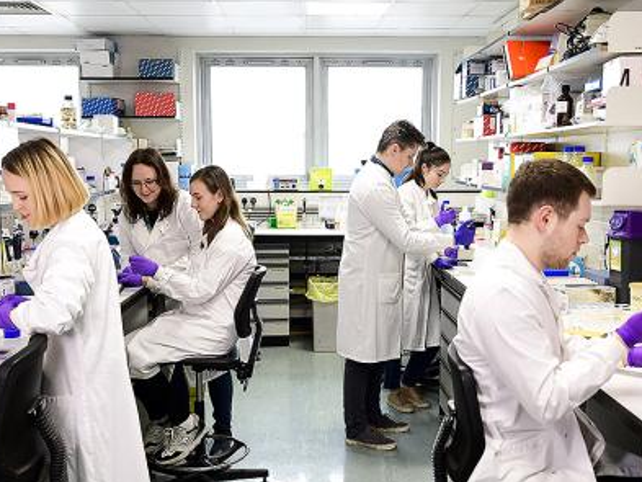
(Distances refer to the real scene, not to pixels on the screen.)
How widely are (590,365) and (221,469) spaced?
2071 mm

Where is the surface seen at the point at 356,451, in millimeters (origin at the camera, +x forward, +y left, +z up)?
(3766, -176, -1031)

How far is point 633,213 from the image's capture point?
3257 millimetres

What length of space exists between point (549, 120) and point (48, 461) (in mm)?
3028

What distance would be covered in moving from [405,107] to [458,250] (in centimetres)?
343

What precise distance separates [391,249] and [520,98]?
141cm

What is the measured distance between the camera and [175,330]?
3.21m

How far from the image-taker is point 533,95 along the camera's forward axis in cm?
443

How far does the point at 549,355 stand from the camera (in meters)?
1.67

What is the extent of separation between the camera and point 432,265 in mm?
4432

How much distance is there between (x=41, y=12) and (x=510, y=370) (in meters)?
5.75

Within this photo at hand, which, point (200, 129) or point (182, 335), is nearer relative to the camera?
point (182, 335)

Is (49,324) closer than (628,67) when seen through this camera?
Yes

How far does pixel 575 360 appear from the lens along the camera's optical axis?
1686mm

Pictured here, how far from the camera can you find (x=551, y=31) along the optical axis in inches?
177

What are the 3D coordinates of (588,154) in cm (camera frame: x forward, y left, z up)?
(395, -135, 43)

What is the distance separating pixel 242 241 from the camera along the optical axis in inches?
129

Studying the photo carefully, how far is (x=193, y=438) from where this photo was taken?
3.36 metres

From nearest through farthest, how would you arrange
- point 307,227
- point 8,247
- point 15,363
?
point 15,363
point 8,247
point 307,227

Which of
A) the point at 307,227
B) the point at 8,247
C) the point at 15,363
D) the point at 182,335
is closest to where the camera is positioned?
the point at 15,363

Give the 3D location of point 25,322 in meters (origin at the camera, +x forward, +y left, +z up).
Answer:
(1.96, 0.74, -0.21)

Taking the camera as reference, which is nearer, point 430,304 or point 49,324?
point 49,324

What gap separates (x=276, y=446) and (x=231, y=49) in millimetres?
4626
